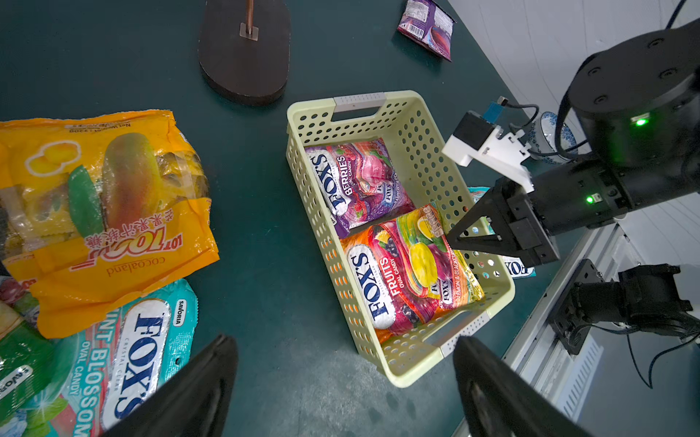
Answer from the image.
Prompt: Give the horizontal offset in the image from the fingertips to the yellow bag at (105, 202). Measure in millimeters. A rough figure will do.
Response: Maybe 208 millimetres to the left.

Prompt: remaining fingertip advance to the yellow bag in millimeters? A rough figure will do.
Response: About 130 millimetres, forward only.

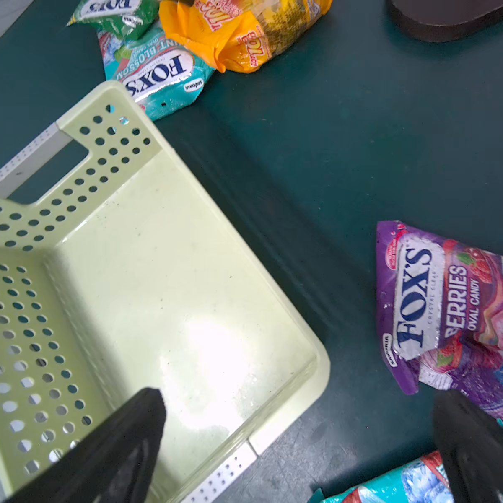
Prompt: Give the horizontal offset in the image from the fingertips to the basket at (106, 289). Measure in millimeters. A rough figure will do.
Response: Maybe 200 millimetres to the left.

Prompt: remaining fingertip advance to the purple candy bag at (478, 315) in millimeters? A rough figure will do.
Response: About 92 millimetres, forward only.

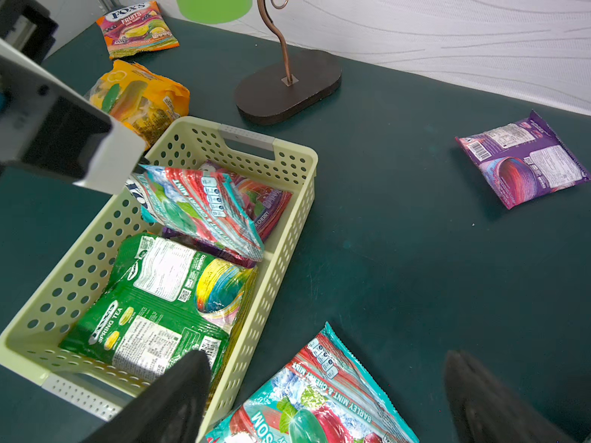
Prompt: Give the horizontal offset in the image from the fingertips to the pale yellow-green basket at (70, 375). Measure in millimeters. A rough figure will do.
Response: Maybe 219 millimetres to the left.

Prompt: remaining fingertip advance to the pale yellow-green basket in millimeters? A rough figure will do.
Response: About 77 millimetres, forward only.

